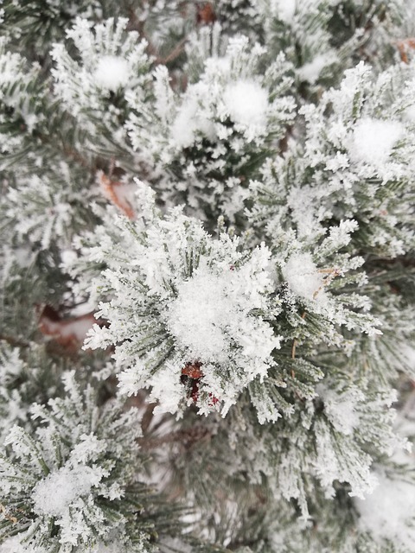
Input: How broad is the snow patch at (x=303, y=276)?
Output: 15 millimeters
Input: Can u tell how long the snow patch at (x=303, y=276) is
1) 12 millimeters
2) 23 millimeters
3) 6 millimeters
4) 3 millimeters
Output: 2
